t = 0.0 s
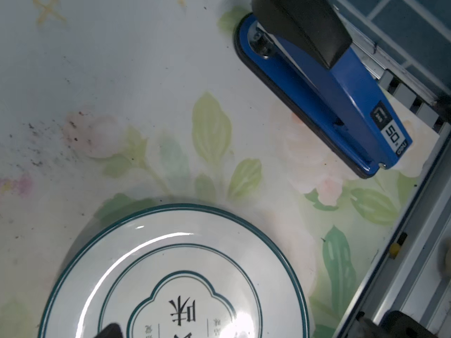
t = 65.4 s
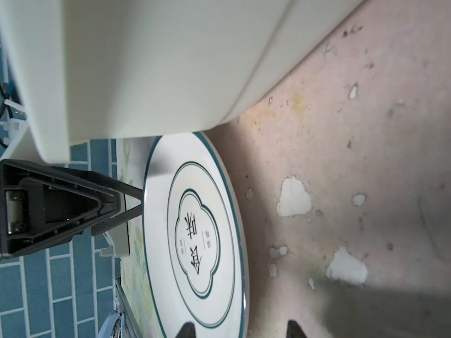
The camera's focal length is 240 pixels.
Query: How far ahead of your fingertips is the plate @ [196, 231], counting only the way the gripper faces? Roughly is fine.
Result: The plate @ [196, 231] is 8 cm ahead.
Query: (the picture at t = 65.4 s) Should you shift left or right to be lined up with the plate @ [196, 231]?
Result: Pretty sure it's left.
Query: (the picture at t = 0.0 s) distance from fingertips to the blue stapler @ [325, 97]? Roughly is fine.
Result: 15 cm, roughly.
